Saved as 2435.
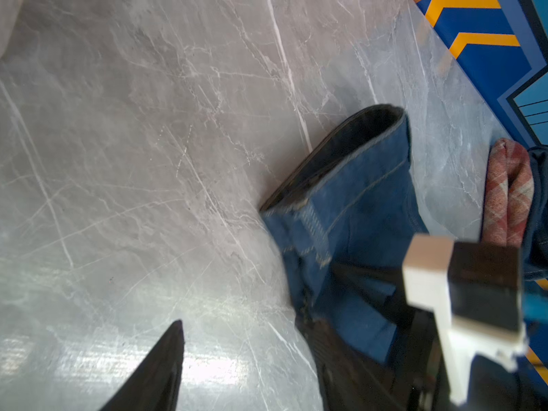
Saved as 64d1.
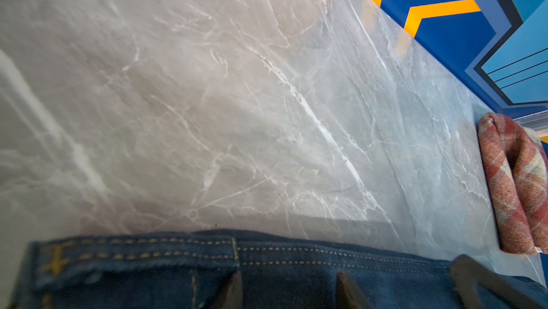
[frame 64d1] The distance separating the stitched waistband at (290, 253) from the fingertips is 1.3 cm.
